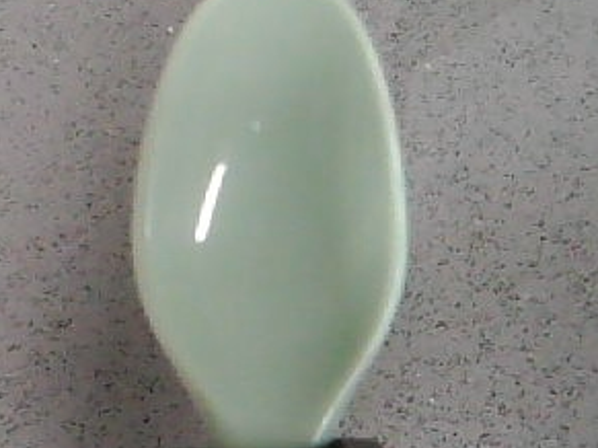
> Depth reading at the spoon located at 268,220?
131 millimeters
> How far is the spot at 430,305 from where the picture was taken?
407 millimeters
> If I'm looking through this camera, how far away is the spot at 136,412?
385 millimeters
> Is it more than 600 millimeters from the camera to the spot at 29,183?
No
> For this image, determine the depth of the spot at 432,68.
462 millimeters
